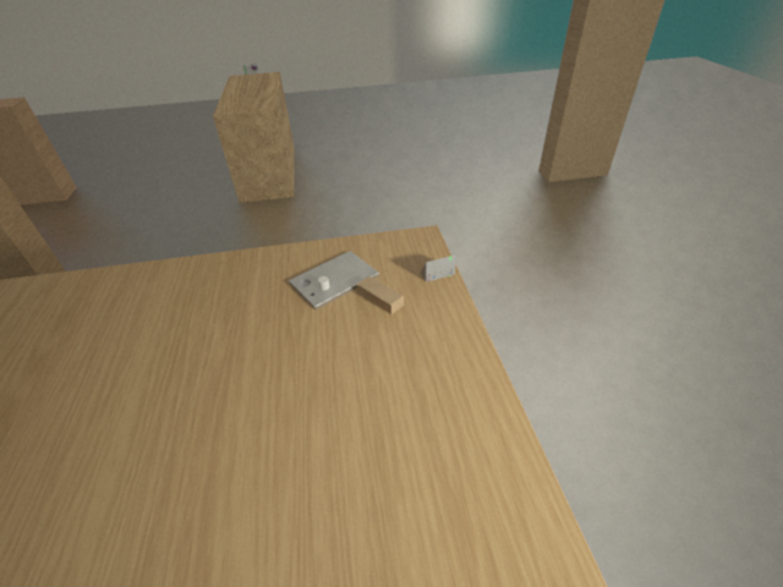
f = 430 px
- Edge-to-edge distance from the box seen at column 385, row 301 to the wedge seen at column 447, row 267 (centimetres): 7 centimeters
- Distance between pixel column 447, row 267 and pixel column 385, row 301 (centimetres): 14 centimeters
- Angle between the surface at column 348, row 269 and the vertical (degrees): 90°
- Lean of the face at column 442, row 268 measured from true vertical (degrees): 0°
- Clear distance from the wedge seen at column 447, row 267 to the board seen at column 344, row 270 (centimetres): 8 centimeters
